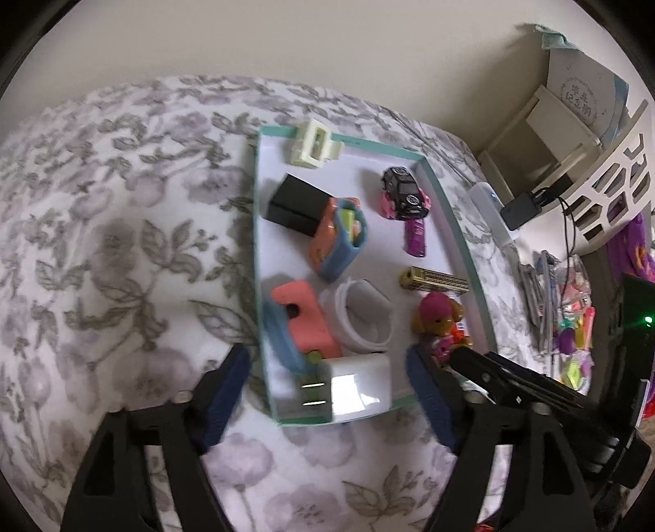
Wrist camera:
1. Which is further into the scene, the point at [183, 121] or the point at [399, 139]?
The point at [399, 139]
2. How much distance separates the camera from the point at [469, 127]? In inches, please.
18 inches
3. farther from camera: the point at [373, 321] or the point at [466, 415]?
The point at [373, 321]
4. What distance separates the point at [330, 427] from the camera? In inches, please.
7 inches
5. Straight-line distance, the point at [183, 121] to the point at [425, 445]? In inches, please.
19 inches
